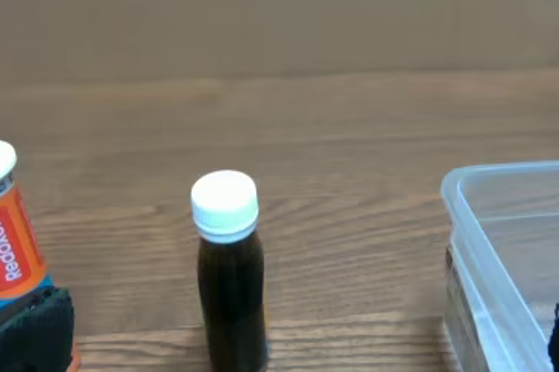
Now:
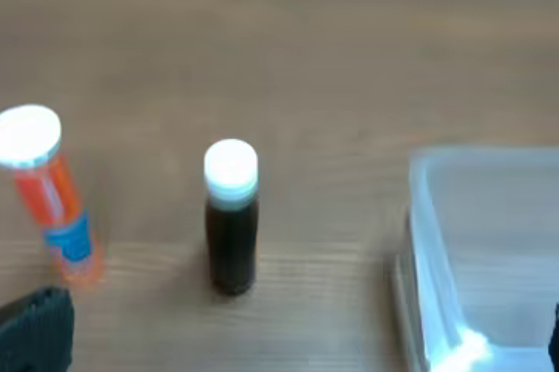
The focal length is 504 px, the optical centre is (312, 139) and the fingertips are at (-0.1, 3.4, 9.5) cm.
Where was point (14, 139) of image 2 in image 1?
out of view
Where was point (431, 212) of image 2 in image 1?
[476, 226]
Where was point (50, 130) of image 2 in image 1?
[0, 159]
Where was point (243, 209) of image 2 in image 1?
[241, 241]
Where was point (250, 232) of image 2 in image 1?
[253, 278]
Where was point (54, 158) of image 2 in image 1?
[7, 197]
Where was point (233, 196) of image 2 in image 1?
[228, 231]
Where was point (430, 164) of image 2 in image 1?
[464, 176]
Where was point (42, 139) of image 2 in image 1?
out of view
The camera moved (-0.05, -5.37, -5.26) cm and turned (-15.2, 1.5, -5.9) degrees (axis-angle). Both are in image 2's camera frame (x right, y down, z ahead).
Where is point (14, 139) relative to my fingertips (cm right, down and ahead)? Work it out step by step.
In image 1: out of view, so can't triangulate
Estimated depth ≈ 24.3 cm
Right of the camera = (x − centre x) × depth ÷ focal length = (14 − 312) × 24.3 ÷ 504 = -14.4 cm
Down from the camera = (y − centre y) × depth ÷ focal length = (139 − 139) × 24.3 ÷ 504 = 0.0 cm
From the fingertips = (right, down, depth) − fingertips = (-14.4, 0.0, 24.3) − (-0.1, 3.4, 9.5) = (-14.3, -3.4, 14.8) cm
Is that point where the fingertips would close? no
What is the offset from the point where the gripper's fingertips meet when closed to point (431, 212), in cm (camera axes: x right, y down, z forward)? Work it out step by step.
In image 1: (476, 226)
Lens distortion: small
With the camera's turn undone = (476, 226) rotated by (15.2, -1.5, 5.9) degrees = (457, 107)
Shift in y = 107 − 212 = -105 px
Pixels from centre = 107 − 139 = -32 px
Depth = (focal length × move down − pixels from centre × move ahead) ÷ shift = (504 × (-5.37) − (-32) × (-5.26)) ÷ (-105) = (-2706.48 − 168.32) ÷ (-105) = -2874.8 ÷ (-105) = 27.4 cm
Right of the camera = (x − centre x) × depth ÷ focal length = (431 − 312) × 27.4 ÷ 504 = 6.5 cm
Down from the camera = (y − centre y) × depth ÷ focal length = (212 − 139) × 27.4 ÷ 504 = 4.0 cm
From the fingertips = (right, down, depth) − fingertips = (6.5, 4.0, 27.4) − (-0.1, 3.4, 9.5) = (6.6, 0.6, 17.9) cm
Is that point where the fingertips would close? no
